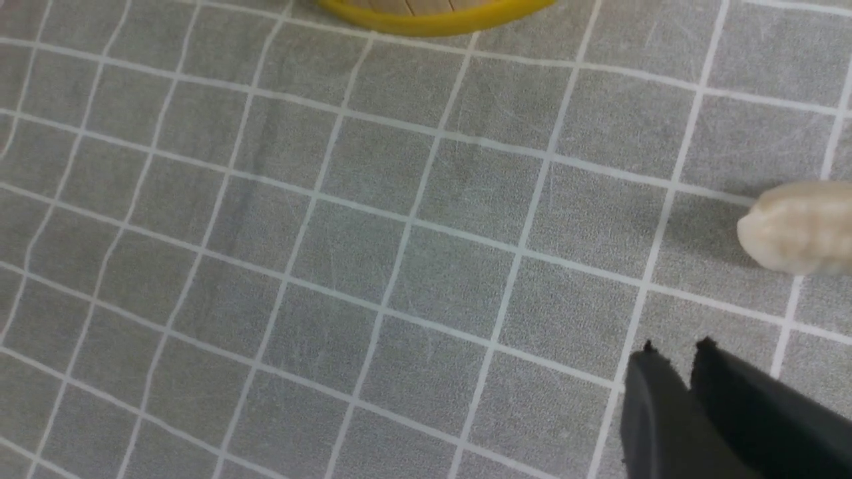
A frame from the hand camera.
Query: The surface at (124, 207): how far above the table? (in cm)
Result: Its height is 0.0 cm.
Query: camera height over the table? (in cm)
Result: It's 23.5 cm up.
